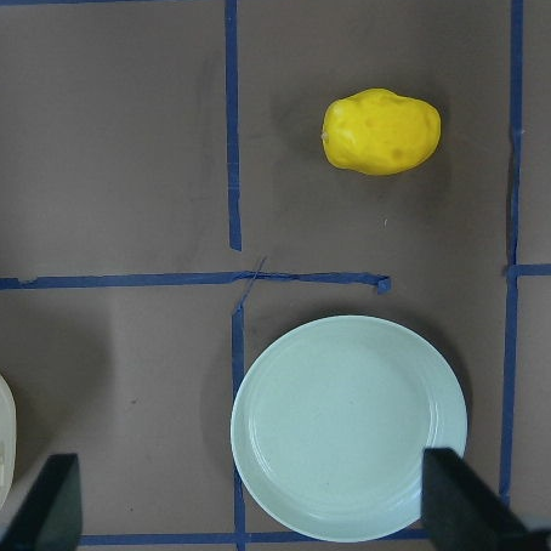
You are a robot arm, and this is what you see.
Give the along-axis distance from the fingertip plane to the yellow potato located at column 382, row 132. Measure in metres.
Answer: 0.272 metres
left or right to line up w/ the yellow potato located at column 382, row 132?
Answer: Right
